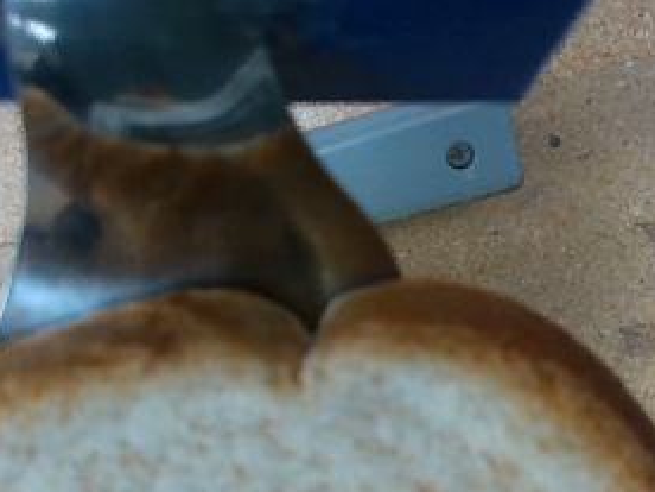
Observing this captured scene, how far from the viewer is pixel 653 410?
25.0cm

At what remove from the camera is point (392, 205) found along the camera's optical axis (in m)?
0.18

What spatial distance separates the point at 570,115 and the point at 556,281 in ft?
0.18

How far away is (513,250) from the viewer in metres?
0.24

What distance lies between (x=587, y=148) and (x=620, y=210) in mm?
23

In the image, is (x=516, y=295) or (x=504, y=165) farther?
(x=516, y=295)

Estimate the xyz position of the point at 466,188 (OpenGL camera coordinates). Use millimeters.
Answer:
(34, 14, -179)

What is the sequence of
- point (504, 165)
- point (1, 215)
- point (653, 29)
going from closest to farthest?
point (504, 165) → point (653, 29) → point (1, 215)

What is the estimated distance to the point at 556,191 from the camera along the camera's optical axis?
0.783ft

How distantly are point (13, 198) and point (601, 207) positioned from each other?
20.2 centimetres

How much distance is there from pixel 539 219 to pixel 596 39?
2.35 inches

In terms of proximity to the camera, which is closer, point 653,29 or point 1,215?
point 653,29

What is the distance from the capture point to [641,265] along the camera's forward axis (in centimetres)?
24.1

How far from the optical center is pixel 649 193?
236 millimetres

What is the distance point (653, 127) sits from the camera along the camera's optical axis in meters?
0.23

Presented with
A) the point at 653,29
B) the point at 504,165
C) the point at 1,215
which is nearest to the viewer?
the point at 504,165

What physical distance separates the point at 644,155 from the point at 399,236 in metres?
0.08

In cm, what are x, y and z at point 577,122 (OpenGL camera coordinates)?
(8.1, 4.0, -23.4)

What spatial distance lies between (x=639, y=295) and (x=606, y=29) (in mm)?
88

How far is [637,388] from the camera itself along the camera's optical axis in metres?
0.25

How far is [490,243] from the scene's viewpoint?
24.4cm

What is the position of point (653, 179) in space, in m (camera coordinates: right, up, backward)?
(0.106, 0.022, -0.235)
